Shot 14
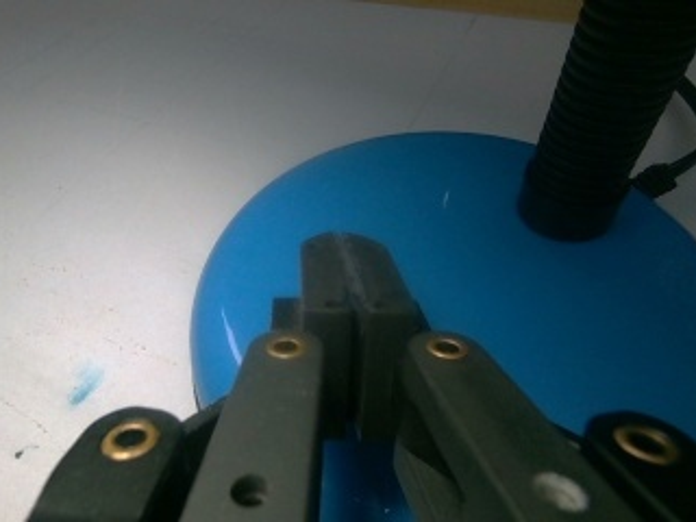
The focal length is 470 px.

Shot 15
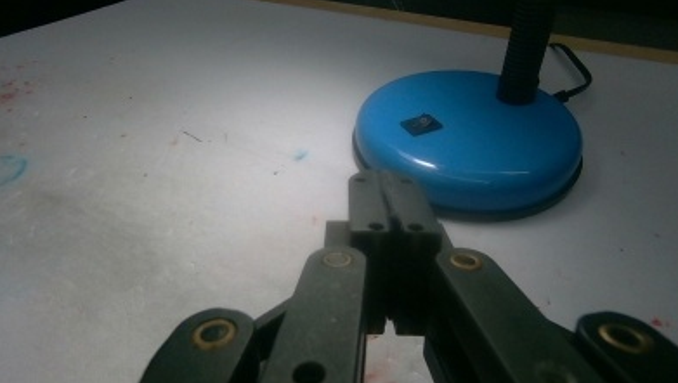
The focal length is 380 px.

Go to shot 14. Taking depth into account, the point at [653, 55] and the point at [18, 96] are 11.3 inches apart.
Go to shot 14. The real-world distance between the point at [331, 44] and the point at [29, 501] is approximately 9.8 inches.
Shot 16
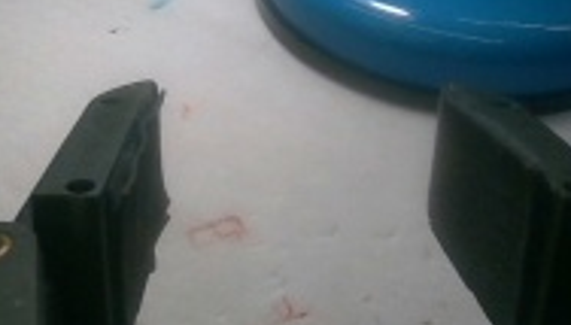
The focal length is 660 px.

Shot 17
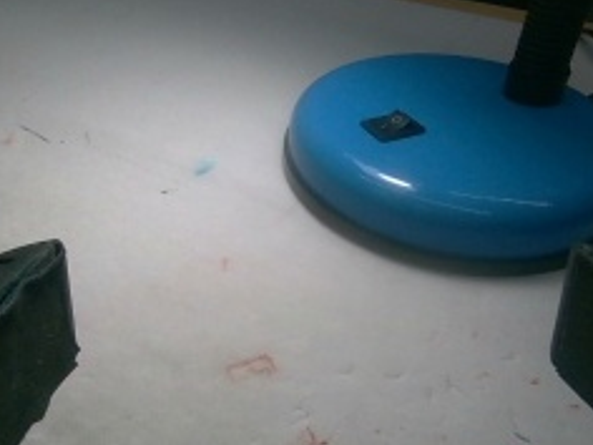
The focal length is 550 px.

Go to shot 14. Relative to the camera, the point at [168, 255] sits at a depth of 6.5 inches.
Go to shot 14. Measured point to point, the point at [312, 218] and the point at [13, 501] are 4.3 inches apart.
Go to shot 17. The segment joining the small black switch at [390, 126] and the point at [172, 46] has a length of 7.3 inches.
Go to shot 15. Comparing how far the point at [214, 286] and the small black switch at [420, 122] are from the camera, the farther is the small black switch at [420, 122].
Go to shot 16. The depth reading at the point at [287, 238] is 6.4 inches.
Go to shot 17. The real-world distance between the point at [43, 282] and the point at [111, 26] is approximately 13.0 inches.
